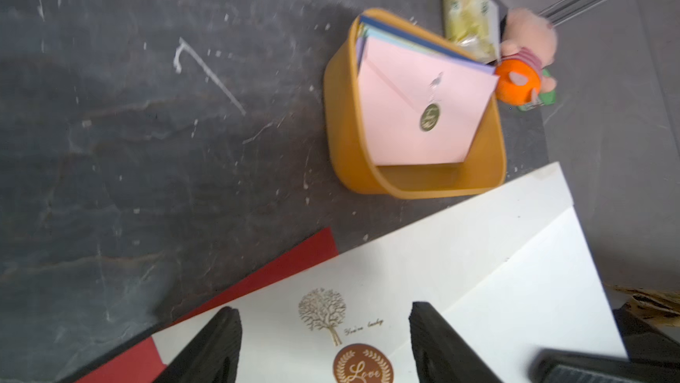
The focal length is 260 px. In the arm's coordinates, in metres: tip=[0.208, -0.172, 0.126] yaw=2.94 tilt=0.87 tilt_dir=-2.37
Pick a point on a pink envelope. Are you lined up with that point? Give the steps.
Pink envelope: at (416, 132)
Going straight down, the gripper lands at: (234, 278)
Error right in the picture ≈ 0.173 m
Error up in the picture ≈ 0.131 m
Picture right, in the arm's axes = (cos(yaw), sin(yaw)) = (cos(2.94), sin(2.94)) = (-0.980, 0.200)
Picture up, in the arm's axes = (-sin(yaw), cos(yaw)) = (-0.200, -0.980)
Move = error right · picture right + error up · picture up = 0.173 · (-0.980, 0.200) + 0.131 · (-0.200, -0.980) = (-0.196, -0.094) m
Target = tip + move = (0.208, -0.172) + (-0.196, -0.094) = (0.012, -0.266) m
Length of the move = √((-0.196)² + (-0.094)²) = 0.217 m
Lined up (within 0.02 m)? 0.217 ≥ 0.02, so no
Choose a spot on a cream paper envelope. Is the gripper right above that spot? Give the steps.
Cream paper envelope: at (496, 259)
Going straight down, the gripper lands at: (234, 278)
Error right in the picture ≈ 0.081 m
Error up in the picture ≈ 0.019 m
Picture right, in the arm's axes = (cos(yaw), sin(yaw)) = (cos(2.94), sin(2.94)) = (-0.980, 0.200)
Picture up, in the arm's axes = (-sin(yaw), cos(yaw)) = (-0.200, -0.980)
Move = error right · picture right + error up · picture up = 0.081 · (-0.980, 0.200) + 0.019 · (-0.200, -0.980) = (-0.083, -0.002) m
Target = tip + move = (0.208, -0.172) + (-0.083, -0.002) = (0.125, -0.174) m
Length of the move = √((-0.083)² + (-0.002)²) = 0.083 m
Lined up (within 0.02 m)? 0.083 ≥ 0.02, so no
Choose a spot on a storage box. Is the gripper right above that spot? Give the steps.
Storage box: at (488, 155)
Going straight down, the gripper lands at: (234, 278)
Error right in the picture ≈ 0.300 m
Error up in the picture ≈ 0.122 m
Picture right, in the arm's axes = (cos(yaw), sin(yaw)) = (cos(2.94), sin(2.94)) = (-0.980, 0.200)
Picture up, in the arm's axes = (-sin(yaw), cos(yaw)) = (-0.200, -0.980)
Move = error right · picture right + error up · picture up = 0.300 · (-0.980, 0.200) + 0.122 · (-0.200, -0.980) = (-0.318, -0.060) m
Target = tip + move = (0.208, -0.172) + (-0.318, -0.060) = (-0.110, -0.232) m
Length of the move = √((-0.318)² + (-0.060)²) = 0.324 m
Lined up (within 0.02 m)? 0.324 ≥ 0.02, so no
